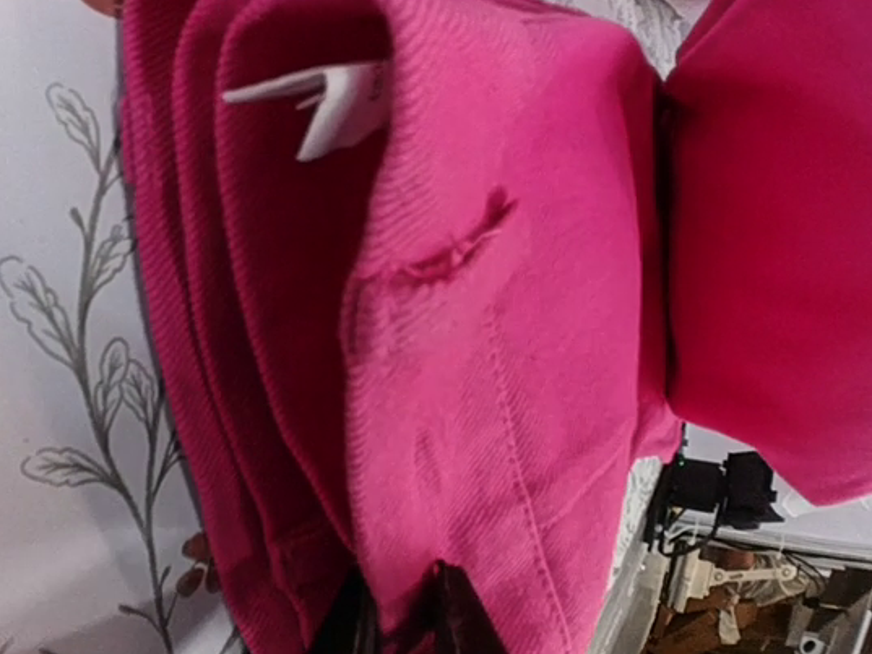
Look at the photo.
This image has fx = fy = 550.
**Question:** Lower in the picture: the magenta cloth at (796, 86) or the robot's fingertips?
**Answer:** the robot's fingertips

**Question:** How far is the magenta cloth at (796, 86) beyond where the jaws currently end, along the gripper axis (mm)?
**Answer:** approximately 93 mm

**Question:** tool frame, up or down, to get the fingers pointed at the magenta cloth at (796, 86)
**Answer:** up

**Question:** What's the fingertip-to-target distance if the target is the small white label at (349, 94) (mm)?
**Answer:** approximately 84 mm

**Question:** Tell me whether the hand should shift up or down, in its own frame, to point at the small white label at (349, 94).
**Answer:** up

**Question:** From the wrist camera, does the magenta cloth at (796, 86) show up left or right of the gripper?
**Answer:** right

